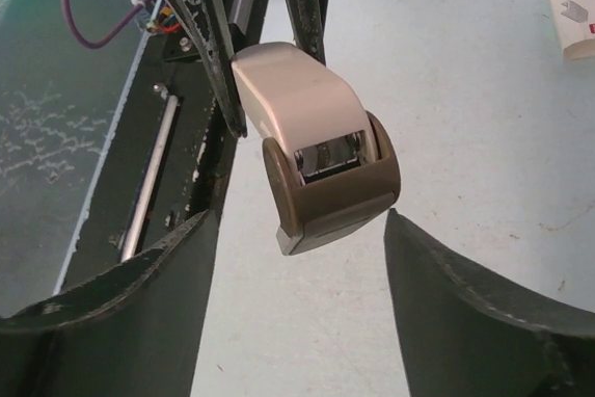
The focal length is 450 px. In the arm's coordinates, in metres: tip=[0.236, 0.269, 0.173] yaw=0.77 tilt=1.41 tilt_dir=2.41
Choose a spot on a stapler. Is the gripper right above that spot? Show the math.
Stapler: at (317, 131)
Going straight down, the gripper lands at: (395, 315)
Error right in the image ≈ 0.024 m, ignoring height (the point only appears left of the landing spot because of the viewpoint)
Error up in the image ≈ 0.000 m
Image right, in the arm's axes = (cos(yaw), sin(yaw)) = (cos(0.77), sin(0.77)) = (0.718, 0.696)
Image up, in the arm's axes = (-sin(yaw), cos(yaw)) = (-0.696, 0.718)
Move = error right × image right + error up × image up = 0.024 × (0.718, 0.696) + 0.000 × (-0.696, 0.718) = (0.017, 0.017) m
Target = tip + move = (0.236, 0.269) + (0.017, 0.017) = (0.253, 0.286) m
Distance to move = √(0.017² + 0.017²) = 0.024 m
Lined up (within 0.02 m)? 0.024 ≥ 0.02, so no
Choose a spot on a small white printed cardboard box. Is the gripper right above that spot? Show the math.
Small white printed cardboard box: at (580, 19)
Going straight down, the gripper lands at: (395, 315)
Error right in the image ≈ 0.149 m
Error up in the image ≈ 0.178 m
Image right, in the arm's axes = (cos(yaw), sin(yaw)) = (cos(0.77), sin(0.77)) = (0.718, 0.696)
Image up, in the arm's axes = (-sin(yaw), cos(yaw)) = (-0.696, 0.718)
Move = error right × image right + error up × image up = 0.149 × (0.718, 0.696) + 0.178 × (-0.696, 0.718) = (-0.017, 0.232) m
Target = tip + move = (0.236, 0.269) + (-0.017, 0.232) = (0.219, 0.501) m
Distance to move = √((-0.017)² + 0.232²) = 0.233 m
Lined up (within 0.02 m)? 0.233 ≥ 0.02, so no
